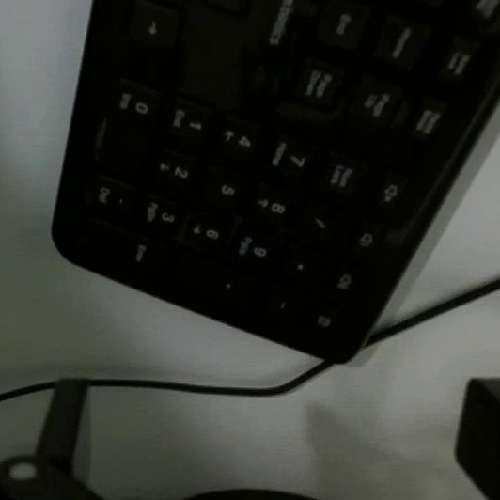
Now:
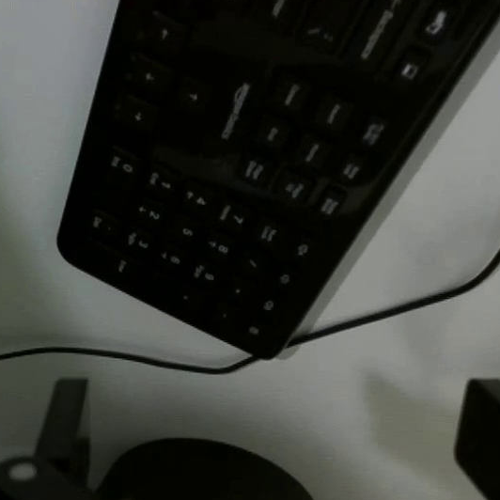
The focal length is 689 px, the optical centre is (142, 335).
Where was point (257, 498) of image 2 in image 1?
out of view
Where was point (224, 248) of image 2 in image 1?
[279, 207]
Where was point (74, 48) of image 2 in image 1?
out of view
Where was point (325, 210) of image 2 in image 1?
[422, 129]
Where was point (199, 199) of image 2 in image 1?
[242, 139]
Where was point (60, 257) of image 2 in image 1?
[58, 255]
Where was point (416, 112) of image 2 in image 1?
out of view
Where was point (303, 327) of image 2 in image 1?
[386, 314]
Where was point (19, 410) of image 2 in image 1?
hidden
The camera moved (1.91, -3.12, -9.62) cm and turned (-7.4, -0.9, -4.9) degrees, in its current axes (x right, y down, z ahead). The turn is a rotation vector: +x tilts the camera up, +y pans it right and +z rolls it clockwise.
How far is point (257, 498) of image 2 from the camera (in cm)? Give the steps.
Same point in image 1: out of view, so can't triangulate
Depth by eye ≈ 42.1 cm
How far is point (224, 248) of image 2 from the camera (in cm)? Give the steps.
Same point in image 1: (279, 207)
Lens distortion: small
Corrected for the turn = (279, 207) rotated by (7.4, 0.9, 4.9) degrees = (310, 125)
Disparity in y = 125 - 248 = -123 px
Pixels from centre = 125 - 335 = -210 px
Depth = (focal length × move down - pixels from centre × move ahead) / disparity = (689 × (-3.12) - (-210) × (-9.62)) / (-123) = (-2149.68 - 2020.2) / (-123) = -4169.88 / (-123) = 33.9 cm
